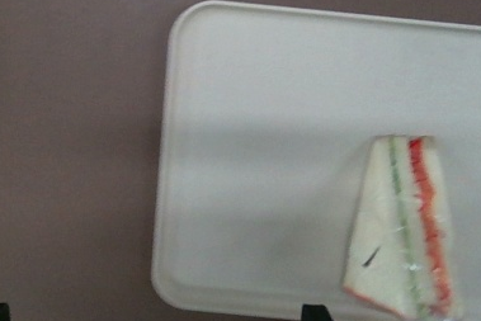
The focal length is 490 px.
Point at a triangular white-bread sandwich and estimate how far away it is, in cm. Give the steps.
Position in the image: (400, 272)
Endpoints: (402, 136), (402, 317)
Span in the image = 317 - 136 = 181 px
Actual span ≈ 14.1 cm
Distance = focal length * actual span / span in the image = 490 * 14.1 / 181 = 38.2 cm
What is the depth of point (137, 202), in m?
0.428
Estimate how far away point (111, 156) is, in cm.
41.9
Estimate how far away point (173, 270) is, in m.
0.438
